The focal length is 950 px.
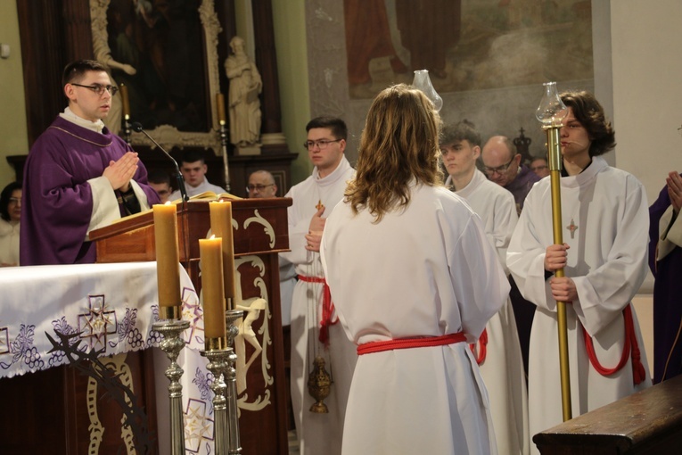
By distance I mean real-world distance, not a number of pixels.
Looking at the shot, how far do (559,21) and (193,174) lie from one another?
387cm

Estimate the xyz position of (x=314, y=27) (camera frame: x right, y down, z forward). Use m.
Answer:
(-0.30, -2.25, 10.63)

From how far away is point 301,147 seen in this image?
10805 mm

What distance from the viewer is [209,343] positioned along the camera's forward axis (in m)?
1.98

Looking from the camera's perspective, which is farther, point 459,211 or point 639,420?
point 459,211

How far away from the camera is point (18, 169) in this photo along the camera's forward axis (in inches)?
310

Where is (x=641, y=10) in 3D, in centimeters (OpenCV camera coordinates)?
(255, -185, 805)

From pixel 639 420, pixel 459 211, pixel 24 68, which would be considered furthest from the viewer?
pixel 24 68

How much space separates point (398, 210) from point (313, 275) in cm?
223

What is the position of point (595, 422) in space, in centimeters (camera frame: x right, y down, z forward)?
(66, 50, 245)

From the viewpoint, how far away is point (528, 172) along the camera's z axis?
30.3ft

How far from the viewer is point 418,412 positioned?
3105mm

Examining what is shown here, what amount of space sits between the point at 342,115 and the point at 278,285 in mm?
6612

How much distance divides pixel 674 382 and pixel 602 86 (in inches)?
254

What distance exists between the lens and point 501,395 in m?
4.97

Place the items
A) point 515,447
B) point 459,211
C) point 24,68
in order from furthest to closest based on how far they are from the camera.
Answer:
point 24,68
point 515,447
point 459,211

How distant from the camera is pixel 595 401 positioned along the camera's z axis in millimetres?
4277

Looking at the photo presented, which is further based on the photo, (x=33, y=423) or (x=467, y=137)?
(x=467, y=137)

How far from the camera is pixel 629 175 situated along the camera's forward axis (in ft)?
14.1

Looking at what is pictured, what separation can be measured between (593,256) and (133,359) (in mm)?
2144

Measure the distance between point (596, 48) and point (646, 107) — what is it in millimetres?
1404

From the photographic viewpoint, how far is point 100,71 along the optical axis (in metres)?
4.52

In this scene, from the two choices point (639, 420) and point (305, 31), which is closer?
point (639, 420)
